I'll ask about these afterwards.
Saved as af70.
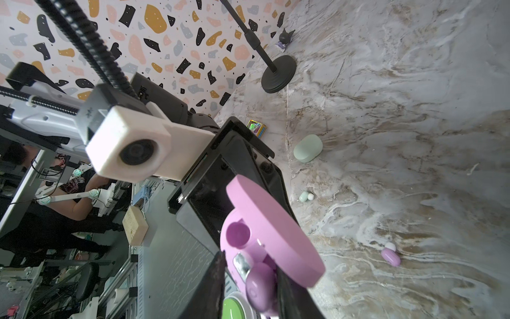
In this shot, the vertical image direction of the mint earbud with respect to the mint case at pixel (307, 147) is down.
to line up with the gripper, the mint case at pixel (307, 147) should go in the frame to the left.
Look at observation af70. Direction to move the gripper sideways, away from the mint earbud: left.
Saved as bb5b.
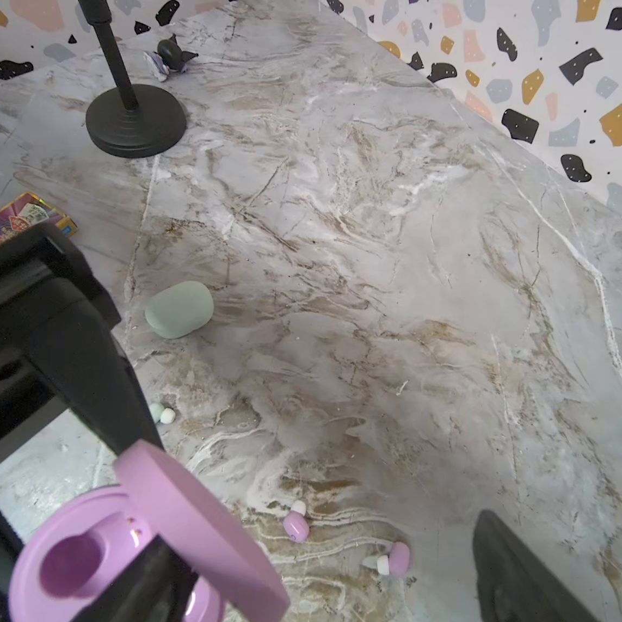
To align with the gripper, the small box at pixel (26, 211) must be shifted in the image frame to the right.
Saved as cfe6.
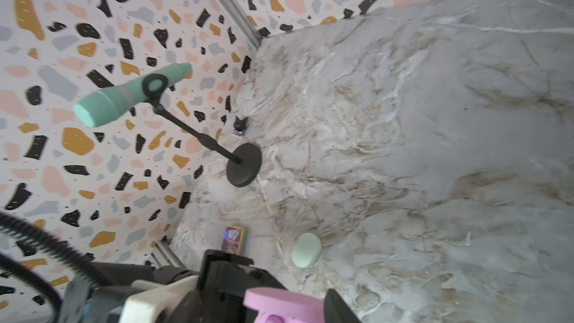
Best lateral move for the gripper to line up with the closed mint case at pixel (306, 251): right.
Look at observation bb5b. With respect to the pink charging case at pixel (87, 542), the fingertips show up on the right side of the frame.
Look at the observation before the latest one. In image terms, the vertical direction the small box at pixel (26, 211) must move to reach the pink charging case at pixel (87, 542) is down.
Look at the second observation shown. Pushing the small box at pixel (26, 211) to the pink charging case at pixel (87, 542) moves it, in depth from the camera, closer
